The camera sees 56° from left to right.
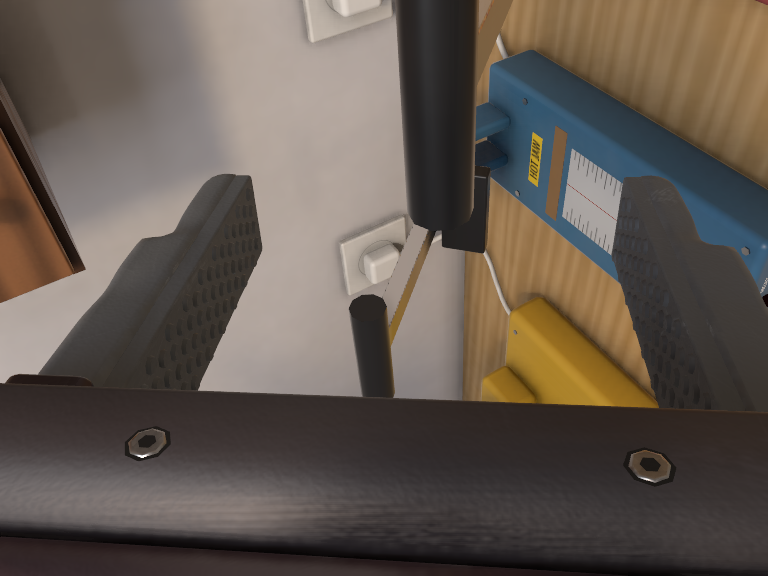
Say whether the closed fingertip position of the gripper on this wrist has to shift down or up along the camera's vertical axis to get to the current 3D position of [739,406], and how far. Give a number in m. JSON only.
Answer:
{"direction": "down", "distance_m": 0.032}

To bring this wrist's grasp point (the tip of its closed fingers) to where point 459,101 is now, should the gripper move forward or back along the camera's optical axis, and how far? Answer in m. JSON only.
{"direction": "forward", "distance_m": 0.055}

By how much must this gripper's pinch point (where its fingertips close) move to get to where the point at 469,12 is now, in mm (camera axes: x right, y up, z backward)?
(13, 60, -37)

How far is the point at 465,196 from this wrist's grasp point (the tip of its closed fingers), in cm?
8.6

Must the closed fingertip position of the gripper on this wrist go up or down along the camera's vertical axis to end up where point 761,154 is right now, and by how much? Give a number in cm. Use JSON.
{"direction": "up", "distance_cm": 7.2}

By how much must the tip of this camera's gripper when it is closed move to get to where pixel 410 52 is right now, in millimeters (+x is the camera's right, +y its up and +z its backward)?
(-3, 52, -46)

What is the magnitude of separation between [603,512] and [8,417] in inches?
2.48

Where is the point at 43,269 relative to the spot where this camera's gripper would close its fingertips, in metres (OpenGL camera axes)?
(-0.210, -0.006, -0.256)

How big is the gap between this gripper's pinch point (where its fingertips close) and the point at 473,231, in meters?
0.427

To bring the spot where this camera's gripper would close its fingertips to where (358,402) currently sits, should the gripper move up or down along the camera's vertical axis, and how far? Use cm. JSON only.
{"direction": "down", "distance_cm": 2.9}

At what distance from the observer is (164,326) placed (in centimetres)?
11.6

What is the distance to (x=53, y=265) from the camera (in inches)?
16.57

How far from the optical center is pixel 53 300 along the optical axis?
66.0 cm

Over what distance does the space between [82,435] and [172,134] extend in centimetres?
58.6

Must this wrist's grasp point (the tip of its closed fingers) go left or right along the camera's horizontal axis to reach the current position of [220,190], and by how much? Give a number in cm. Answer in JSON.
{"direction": "left", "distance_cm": 4.6}

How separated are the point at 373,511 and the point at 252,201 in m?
0.108

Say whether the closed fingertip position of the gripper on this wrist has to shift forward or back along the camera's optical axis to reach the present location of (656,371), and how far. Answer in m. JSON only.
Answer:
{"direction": "back", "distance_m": 0.039}

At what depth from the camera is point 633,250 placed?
5.58 inches

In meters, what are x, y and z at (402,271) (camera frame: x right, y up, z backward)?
(0.013, 0.012, -0.519)

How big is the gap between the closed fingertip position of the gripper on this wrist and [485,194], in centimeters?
40.1
